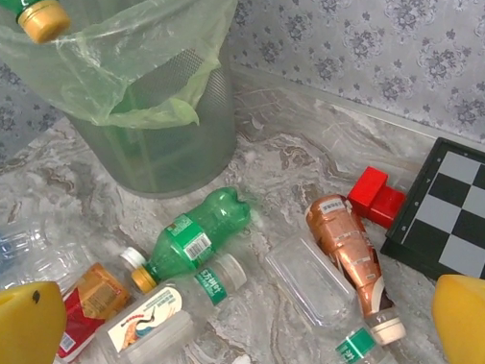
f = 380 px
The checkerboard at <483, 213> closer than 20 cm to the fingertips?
no
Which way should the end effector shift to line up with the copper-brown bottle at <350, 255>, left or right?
right
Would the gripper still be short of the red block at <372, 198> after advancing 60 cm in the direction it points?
no
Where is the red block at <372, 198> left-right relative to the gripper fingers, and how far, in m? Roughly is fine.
right by 0.16 m
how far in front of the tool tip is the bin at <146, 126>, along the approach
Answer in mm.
315 mm
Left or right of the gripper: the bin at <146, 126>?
left
